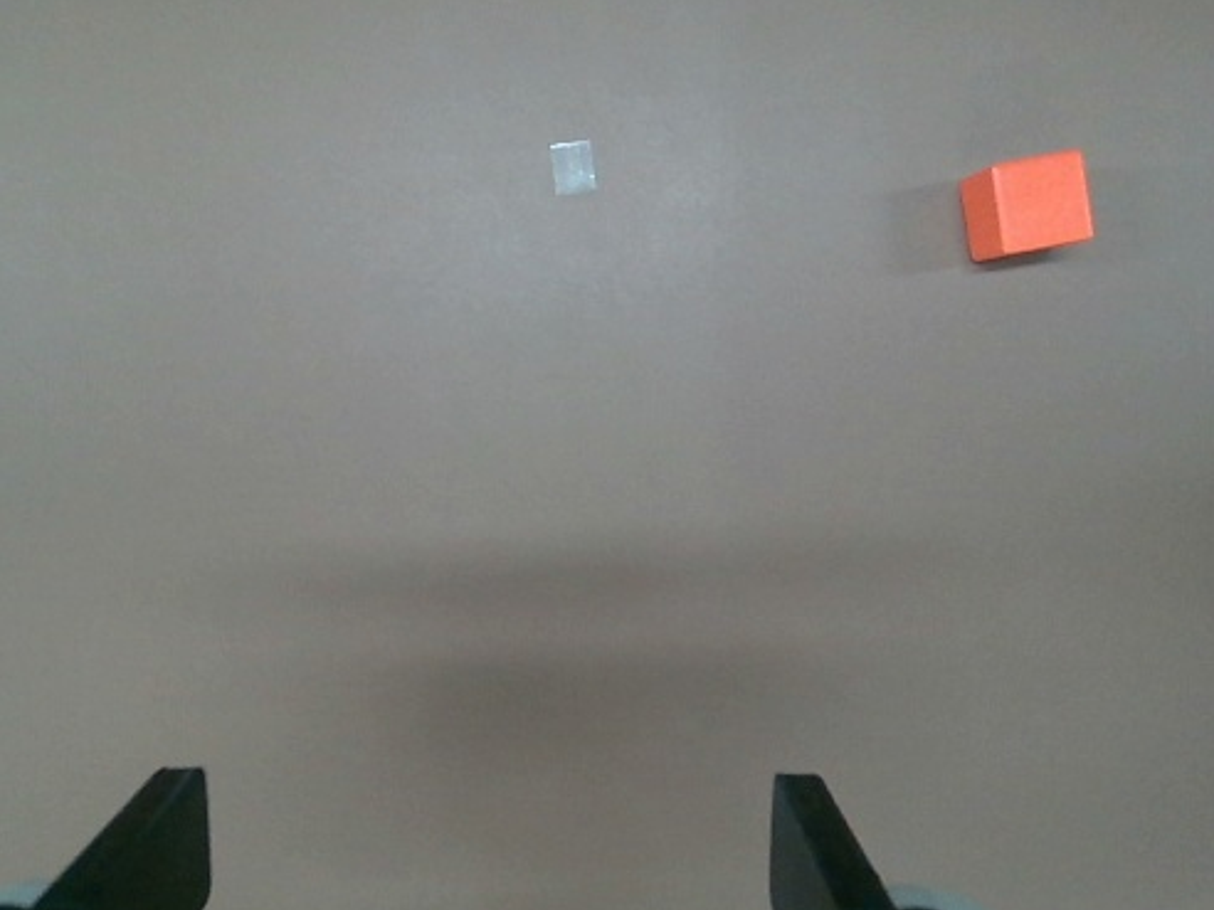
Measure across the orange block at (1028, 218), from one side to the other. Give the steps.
Physical size ~ 5.0 cm
Edges: (1018, 161), (1035, 251)
Size in pixels = sqrt((1035 - 1018)**2 + (251 - 161)**2) = 92 px
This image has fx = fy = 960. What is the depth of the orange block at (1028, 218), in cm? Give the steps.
Distance from the camera = focal length * physical size / size in pixels = 960 * 5.0 / 92 = 52.2 cm
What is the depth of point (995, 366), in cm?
56.7
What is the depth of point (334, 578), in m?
0.595
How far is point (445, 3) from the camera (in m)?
0.561
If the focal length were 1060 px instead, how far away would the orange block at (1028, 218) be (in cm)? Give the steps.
Distance from the camera = focal length * physical size / size in pixels = 1060 * 5.0 / 92 = 57.6 cm
